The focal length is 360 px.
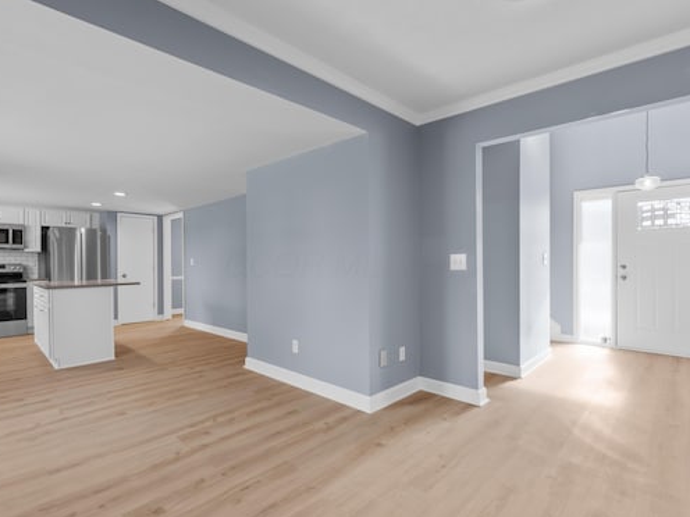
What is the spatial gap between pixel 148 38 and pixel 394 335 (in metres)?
2.57

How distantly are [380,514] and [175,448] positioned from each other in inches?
51.8

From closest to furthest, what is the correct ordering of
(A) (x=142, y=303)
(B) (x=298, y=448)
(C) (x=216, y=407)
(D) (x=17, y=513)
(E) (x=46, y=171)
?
(D) (x=17, y=513) < (B) (x=298, y=448) < (C) (x=216, y=407) < (E) (x=46, y=171) < (A) (x=142, y=303)

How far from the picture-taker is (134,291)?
685 centimetres

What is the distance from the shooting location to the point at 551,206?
18.1 ft

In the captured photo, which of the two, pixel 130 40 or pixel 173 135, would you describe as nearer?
pixel 130 40

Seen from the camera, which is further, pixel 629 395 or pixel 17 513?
pixel 629 395

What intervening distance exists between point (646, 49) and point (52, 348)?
5.58 metres

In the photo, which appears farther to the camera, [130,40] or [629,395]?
[629,395]

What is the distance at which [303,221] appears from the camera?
11.0ft

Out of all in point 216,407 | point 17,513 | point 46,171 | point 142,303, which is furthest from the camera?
point 142,303

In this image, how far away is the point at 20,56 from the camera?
1674mm

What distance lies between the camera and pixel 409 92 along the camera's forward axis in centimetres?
287

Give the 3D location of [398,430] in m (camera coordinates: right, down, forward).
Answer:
(0.35, 1.18, 2.53)

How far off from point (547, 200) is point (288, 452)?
13.2 feet

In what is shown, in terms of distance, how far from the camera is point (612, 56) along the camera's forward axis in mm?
2421

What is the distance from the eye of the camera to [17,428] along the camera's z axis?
7.64 ft

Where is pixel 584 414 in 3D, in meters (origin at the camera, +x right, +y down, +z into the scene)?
(1.75, 1.16, 2.86)

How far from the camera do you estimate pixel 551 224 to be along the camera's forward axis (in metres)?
5.53

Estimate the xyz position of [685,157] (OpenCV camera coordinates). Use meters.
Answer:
(3.93, -1.17, 4.66)

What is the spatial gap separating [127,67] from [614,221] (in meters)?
5.66

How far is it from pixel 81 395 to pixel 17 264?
4.46m

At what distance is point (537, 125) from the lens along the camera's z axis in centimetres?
272
